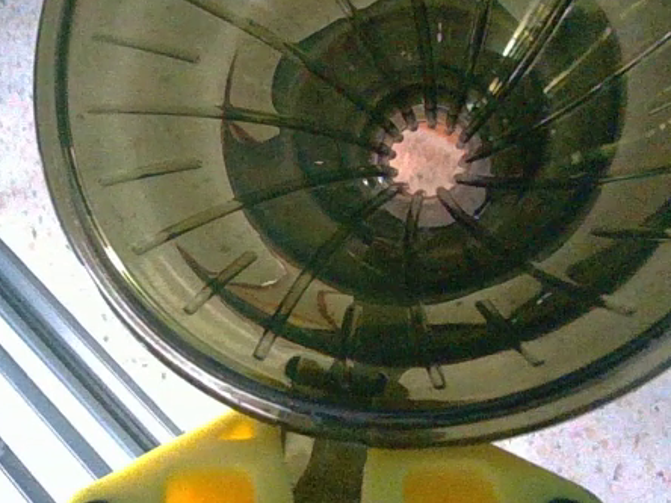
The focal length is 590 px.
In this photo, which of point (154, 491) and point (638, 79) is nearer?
point (154, 491)

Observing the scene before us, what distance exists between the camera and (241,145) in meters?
0.127

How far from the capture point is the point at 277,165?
135 mm

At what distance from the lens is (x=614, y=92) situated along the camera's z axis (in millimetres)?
119

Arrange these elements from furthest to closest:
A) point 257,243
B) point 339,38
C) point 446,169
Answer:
point 446,169 → point 339,38 → point 257,243

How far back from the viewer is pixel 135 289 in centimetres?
8.2

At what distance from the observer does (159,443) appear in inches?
10.14

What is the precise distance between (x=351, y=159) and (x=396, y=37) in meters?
0.033

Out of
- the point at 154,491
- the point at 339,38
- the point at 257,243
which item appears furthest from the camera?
the point at 339,38

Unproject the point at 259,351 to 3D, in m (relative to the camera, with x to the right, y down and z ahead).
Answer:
(-0.011, 0.014, 0.085)

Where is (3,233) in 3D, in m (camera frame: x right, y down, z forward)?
(-0.161, -0.009, 0.282)

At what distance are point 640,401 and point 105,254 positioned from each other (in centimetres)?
21.3

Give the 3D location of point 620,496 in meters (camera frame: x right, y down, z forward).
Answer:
(0.105, 0.090, 0.225)

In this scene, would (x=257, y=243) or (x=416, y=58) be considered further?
(x=416, y=58)

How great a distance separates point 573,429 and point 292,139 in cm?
16.5

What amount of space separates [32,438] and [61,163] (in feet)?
0.753

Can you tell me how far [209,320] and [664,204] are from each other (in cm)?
7.2

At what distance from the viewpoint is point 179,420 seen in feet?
0.843

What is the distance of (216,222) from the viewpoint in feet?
0.374

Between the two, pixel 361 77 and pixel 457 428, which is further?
pixel 361 77

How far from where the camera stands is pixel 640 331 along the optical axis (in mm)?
69

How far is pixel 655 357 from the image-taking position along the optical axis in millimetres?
66

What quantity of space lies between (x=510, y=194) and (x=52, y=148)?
107 millimetres
